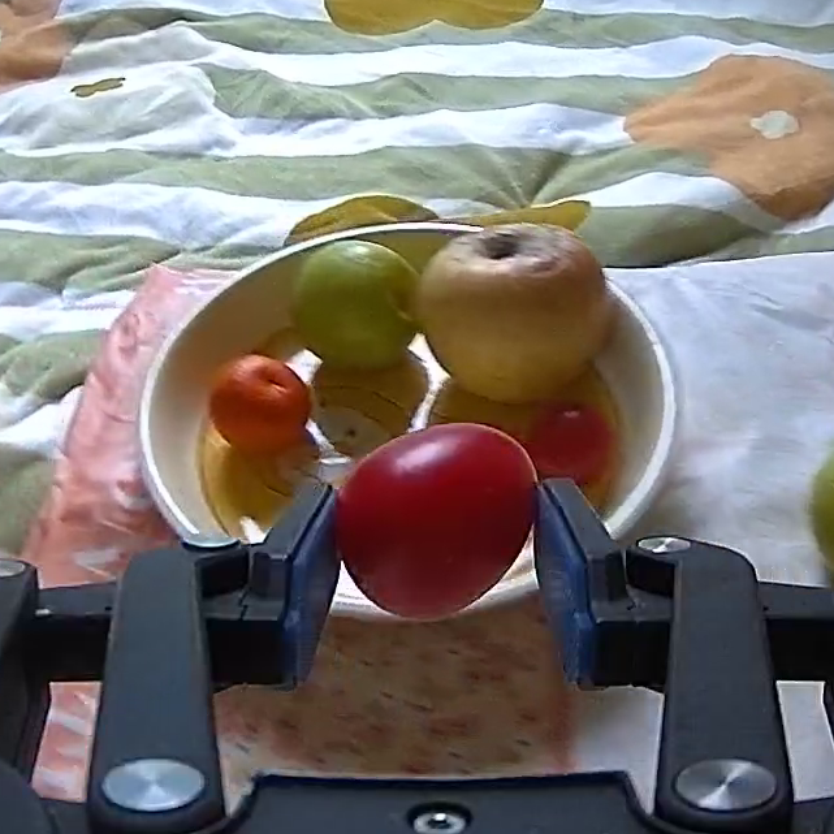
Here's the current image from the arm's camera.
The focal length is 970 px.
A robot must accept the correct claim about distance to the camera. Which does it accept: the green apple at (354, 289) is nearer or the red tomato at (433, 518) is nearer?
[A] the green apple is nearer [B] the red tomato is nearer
B
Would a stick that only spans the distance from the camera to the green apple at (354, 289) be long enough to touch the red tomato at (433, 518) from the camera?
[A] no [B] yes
B
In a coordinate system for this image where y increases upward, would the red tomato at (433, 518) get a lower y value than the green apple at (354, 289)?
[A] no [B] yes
B
